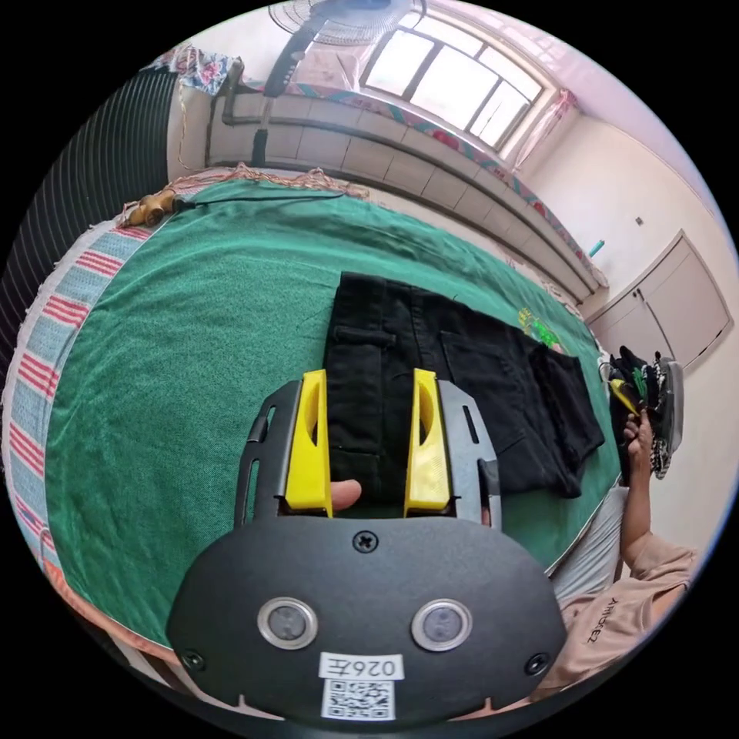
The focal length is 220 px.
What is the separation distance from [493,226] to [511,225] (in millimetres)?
182

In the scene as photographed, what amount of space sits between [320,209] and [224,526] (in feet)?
2.000

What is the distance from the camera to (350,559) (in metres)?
0.042

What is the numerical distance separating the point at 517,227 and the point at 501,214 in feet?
0.754

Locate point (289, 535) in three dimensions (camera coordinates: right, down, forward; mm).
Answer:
(-21, 42, 45)

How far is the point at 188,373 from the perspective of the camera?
197 mm

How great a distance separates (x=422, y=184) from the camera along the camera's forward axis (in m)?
1.076

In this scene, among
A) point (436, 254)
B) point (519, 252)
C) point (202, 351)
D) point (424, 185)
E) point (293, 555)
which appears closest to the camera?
point (293, 555)

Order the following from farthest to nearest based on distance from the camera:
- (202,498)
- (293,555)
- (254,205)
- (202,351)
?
(254,205), (202,351), (202,498), (293,555)

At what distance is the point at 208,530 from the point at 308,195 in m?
0.670

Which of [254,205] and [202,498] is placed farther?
[254,205]

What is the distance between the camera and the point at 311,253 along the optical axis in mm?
367

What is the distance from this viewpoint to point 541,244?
1443mm

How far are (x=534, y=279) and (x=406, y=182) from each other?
999 millimetres

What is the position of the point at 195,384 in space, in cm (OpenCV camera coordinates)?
(-19.7, 1.0, 19.5)

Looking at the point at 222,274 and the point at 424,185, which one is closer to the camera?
the point at 222,274

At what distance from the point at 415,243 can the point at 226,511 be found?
637mm

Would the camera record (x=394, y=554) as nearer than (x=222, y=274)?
Yes

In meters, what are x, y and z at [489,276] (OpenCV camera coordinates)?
(0.375, -0.312, 0.585)

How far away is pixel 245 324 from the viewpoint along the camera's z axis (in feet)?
0.823

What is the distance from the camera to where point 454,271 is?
53.1 cm

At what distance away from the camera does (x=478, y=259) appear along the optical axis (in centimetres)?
59.9

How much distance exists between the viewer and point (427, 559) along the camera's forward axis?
4.1 centimetres
